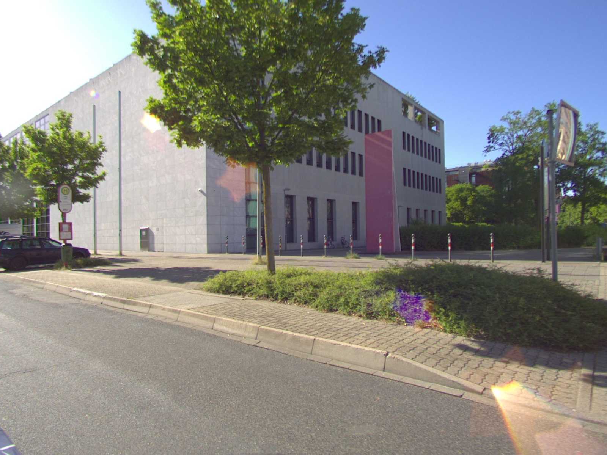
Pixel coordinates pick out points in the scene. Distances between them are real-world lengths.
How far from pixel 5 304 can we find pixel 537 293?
10460 millimetres

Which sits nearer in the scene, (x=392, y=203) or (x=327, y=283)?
(x=327, y=283)

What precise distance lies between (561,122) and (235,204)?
21235mm

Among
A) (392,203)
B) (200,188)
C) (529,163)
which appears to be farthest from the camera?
(529,163)

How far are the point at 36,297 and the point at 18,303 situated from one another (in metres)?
1.05

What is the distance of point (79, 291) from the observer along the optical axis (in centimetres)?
939

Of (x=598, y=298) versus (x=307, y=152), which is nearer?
(x=598, y=298)

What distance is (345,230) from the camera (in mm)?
36902

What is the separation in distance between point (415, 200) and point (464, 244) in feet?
69.5

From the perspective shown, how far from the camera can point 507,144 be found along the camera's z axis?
48629 millimetres

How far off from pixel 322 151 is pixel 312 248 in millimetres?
24563

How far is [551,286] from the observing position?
582 cm

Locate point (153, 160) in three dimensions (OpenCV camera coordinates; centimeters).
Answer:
(-1111, -478, 2729)

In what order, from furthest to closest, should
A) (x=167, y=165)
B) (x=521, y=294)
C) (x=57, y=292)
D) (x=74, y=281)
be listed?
(x=167, y=165)
(x=74, y=281)
(x=57, y=292)
(x=521, y=294)

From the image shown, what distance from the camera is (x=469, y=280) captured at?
19.8 feet

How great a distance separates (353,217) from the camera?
130 ft

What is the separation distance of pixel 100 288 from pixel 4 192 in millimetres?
17814

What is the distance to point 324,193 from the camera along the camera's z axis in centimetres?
3435

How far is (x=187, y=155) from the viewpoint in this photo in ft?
81.4

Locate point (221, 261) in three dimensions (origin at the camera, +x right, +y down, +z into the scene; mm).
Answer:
(-4053, 1602, 18375)

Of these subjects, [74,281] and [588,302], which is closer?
[588,302]

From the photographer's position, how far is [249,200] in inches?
1046

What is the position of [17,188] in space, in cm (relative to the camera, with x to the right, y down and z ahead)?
(-1765, -232, 2214)
